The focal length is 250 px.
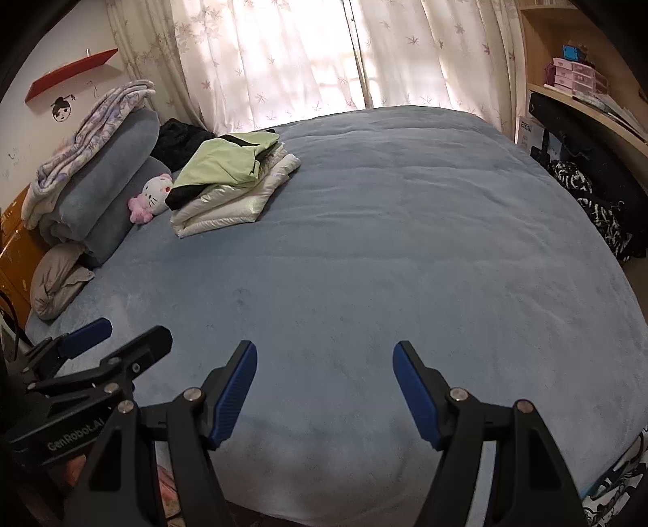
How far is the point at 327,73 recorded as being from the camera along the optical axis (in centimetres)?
96.9

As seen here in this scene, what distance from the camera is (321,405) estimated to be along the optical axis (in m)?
0.248

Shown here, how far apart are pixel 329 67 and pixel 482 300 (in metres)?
1.308

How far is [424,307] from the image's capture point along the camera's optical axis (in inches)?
12.06

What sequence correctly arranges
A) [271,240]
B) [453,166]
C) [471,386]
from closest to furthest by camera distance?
[471,386] → [271,240] → [453,166]

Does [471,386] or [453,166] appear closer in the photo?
[471,386]

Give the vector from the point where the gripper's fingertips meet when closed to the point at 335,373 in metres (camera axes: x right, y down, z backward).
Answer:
(0.011, 0.074, -0.143)

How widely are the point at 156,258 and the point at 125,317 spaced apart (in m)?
0.193

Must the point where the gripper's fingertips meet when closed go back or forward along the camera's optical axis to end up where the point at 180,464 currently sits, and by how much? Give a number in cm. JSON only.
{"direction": "back", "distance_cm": 8.7}

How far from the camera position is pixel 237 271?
0.430 metres

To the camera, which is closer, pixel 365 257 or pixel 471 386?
pixel 471 386

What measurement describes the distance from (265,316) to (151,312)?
282 millimetres

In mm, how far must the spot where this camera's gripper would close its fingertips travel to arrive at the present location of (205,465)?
91

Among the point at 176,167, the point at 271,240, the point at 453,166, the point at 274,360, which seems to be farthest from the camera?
the point at 176,167

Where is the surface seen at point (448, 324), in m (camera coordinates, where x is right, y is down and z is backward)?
(0.156, 0.059, -0.282)

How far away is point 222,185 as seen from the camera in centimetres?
49.7

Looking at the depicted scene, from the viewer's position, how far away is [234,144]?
0.545 m

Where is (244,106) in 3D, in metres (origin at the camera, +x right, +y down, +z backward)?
(-0.465, -1.003, -1.136)

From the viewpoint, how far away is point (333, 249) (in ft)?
1.358

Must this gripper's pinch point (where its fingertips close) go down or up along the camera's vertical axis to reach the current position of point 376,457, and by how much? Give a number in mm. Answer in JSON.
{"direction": "down", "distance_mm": 143}

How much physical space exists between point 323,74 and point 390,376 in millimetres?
1378

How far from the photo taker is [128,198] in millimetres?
721

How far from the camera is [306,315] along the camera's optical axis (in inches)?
13.23

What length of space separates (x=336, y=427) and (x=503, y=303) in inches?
10.64

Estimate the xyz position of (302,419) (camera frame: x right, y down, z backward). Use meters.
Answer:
(-0.024, 0.155, -0.240)

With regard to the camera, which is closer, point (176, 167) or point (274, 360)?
point (274, 360)

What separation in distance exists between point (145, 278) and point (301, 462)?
21.99 inches
